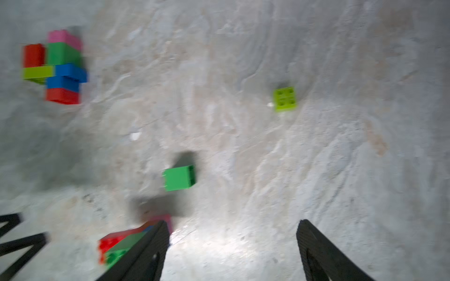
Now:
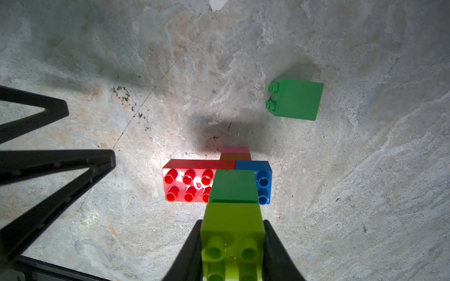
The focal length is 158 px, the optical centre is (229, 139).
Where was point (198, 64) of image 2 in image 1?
[130, 169]
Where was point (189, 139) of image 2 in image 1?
[130, 217]
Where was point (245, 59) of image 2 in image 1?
[155, 160]
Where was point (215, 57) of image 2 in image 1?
[138, 163]
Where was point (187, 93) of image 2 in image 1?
[125, 188]
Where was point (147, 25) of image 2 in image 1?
[101, 157]
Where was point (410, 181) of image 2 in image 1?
[288, 209]
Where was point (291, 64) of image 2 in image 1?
[180, 155]
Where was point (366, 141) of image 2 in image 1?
[243, 188]
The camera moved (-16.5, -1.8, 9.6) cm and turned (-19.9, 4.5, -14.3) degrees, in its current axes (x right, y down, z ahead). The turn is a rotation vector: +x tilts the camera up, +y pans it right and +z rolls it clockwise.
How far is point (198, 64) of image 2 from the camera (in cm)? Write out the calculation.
Same point in image 1: (130, 169)
Lens distortion: small, but non-square pixels can throw off triangulation
Estimated depth ≈ 17.0 cm
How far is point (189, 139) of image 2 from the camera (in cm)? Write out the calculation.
Same point in image 1: (130, 217)
Lens distortion: small
Corrected for the turn = (130, 217) rotated by (19.9, -4.5, 14.3) degrees = (111, 133)
Parallax in x = 111 − 189 = -78 px
Pixels from centre = 111 − 229 = -118 px
Depth = (focal length × move right − pixels from centre × move ahead) / parallax = (158 × (-16.5) − (-118) × 9.6) / (-78) = (-2607 − (-1132.8)) / (-78) = -1474.2 / (-78) = 18.9 cm
